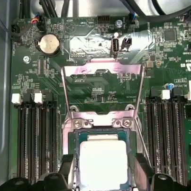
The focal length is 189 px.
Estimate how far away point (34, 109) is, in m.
0.180
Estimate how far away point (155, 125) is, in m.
0.180
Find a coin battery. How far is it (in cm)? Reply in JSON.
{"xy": [48, 43], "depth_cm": 18.6}
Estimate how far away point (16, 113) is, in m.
0.182
